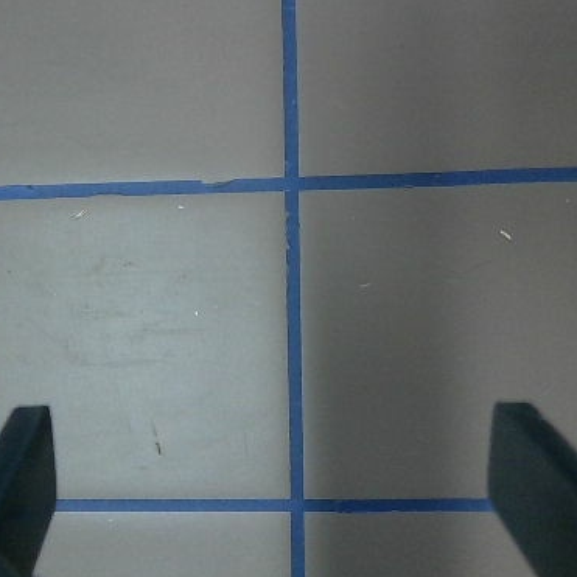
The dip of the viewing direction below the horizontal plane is 80°.
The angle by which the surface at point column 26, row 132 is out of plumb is 90°.
